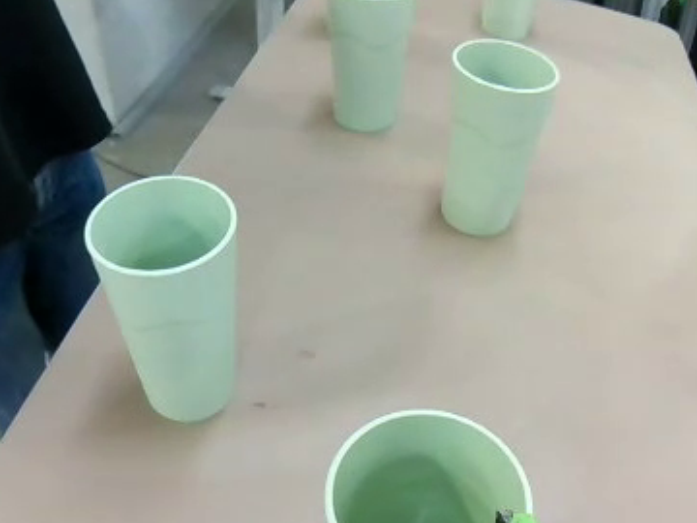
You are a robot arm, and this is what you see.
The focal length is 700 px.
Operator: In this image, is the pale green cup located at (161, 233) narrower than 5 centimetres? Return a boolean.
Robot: false
